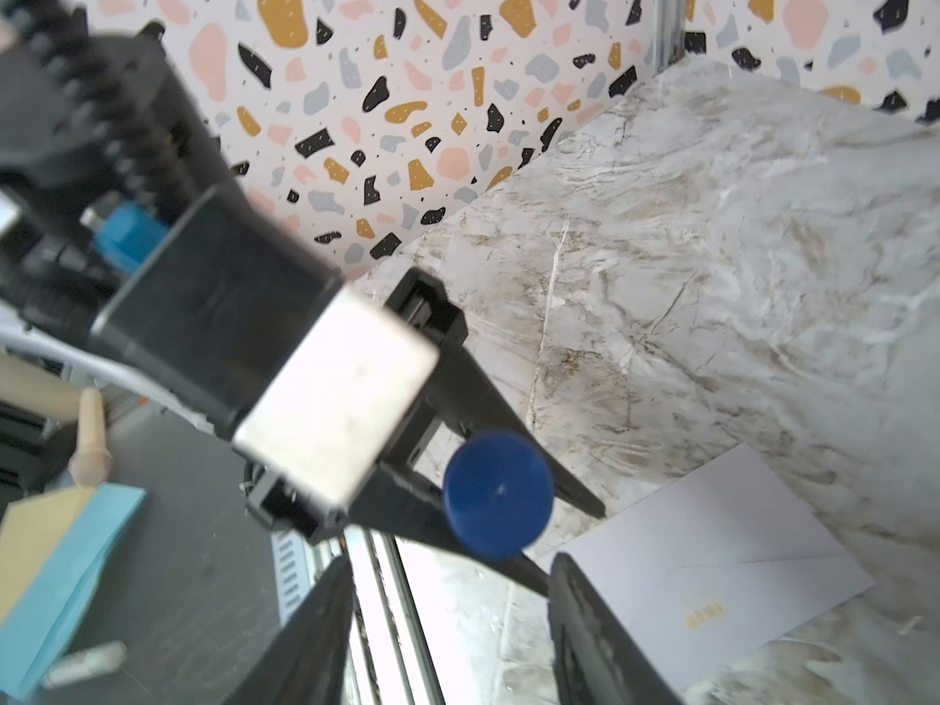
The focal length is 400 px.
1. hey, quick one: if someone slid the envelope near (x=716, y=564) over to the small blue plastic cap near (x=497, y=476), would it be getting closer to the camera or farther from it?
closer
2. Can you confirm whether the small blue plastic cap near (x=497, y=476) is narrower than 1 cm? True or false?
false
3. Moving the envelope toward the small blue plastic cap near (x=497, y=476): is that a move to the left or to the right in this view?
left
